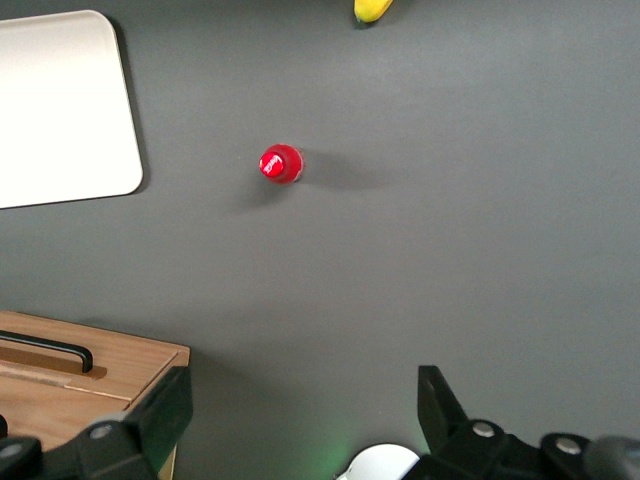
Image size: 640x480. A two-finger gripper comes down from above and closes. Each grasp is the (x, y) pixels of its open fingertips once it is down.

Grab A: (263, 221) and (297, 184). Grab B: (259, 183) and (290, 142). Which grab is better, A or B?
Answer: B

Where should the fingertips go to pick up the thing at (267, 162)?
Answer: [[279, 191], [280, 140]]

